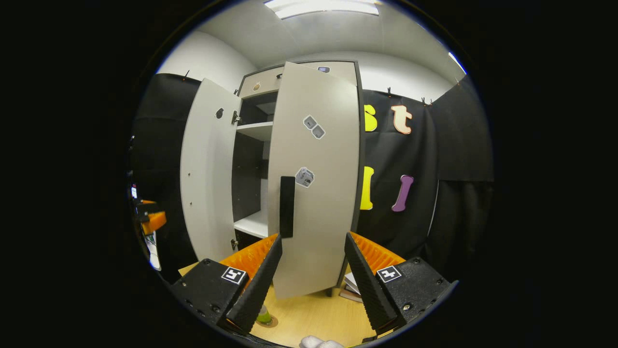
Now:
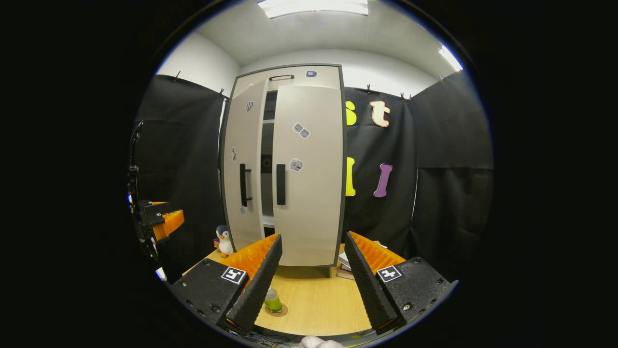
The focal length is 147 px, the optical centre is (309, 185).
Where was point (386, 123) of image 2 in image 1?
[408, 129]
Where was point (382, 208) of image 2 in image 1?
[399, 223]
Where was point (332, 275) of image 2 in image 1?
[335, 294]
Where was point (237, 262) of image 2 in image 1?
on the gripper
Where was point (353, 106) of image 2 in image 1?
[373, 110]
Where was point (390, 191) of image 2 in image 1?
[409, 205]
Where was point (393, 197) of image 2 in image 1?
[411, 212]
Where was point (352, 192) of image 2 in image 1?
[369, 206]
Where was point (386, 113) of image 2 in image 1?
[408, 119]
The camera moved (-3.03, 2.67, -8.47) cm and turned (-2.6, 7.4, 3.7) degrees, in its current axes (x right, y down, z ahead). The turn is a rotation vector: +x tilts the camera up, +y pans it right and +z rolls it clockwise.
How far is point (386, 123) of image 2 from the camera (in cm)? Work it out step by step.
Match in image 1: (408, 129)
Lens distortion: too large to triangulate
Estimated depth ≈ 91.7 cm
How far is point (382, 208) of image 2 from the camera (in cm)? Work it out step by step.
Match in image 1: (399, 223)
Lens distortion: too large to triangulate
Estimated depth ≈ 105.2 cm
